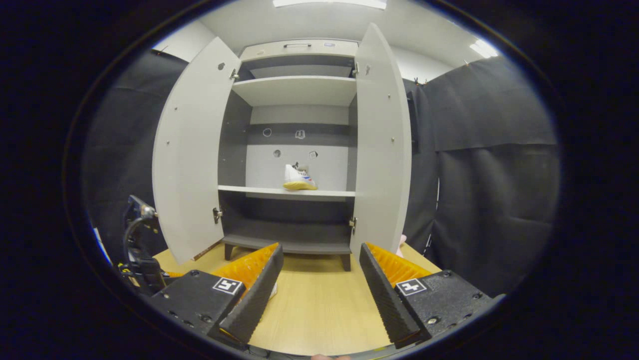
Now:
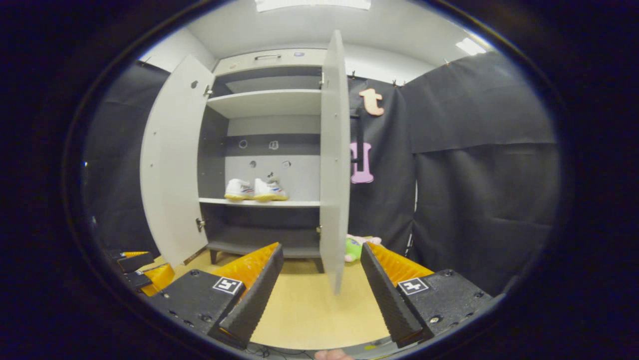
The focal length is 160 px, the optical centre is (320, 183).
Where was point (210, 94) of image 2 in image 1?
[236, 78]
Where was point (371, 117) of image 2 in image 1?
hidden
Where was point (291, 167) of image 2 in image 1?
[318, 157]
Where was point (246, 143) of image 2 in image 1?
[271, 131]
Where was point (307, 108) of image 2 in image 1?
[336, 98]
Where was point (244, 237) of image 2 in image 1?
[264, 231]
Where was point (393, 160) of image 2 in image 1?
[416, 157]
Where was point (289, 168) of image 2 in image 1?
[316, 158]
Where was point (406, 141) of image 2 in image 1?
[429, 139]
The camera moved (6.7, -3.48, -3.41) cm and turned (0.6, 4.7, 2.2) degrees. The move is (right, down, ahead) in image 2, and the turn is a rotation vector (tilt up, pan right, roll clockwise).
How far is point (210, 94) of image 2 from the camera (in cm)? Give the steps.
In image 1: (236, 78)
Lens distortion: too large to triangulate
Depth by eye: about 43.5 cm
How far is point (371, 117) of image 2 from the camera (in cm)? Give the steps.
In image 1: hidden, so can't triangulate
Depth by eye: about 104.4 cm
